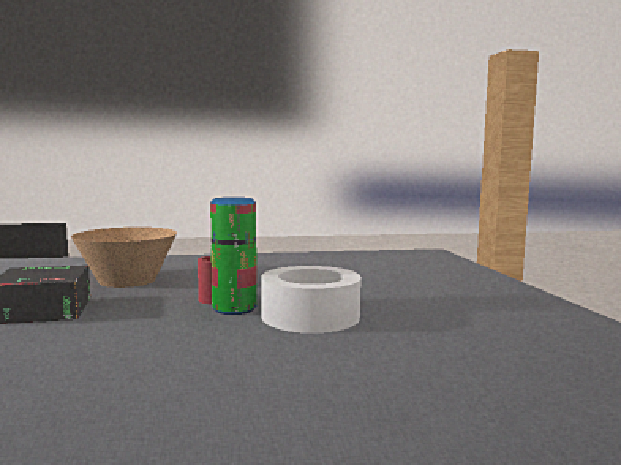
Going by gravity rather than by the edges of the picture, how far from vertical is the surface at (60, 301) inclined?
Around 0 deg.
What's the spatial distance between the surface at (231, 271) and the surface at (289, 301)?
Around 9 centimetres.
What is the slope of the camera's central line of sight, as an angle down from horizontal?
Around 8 deg.
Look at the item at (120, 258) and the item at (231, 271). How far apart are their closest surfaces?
Around 12 centimetres.
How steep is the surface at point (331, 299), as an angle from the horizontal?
Around 90 deg.
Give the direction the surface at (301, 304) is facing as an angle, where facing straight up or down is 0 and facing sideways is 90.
Around 90 deg.
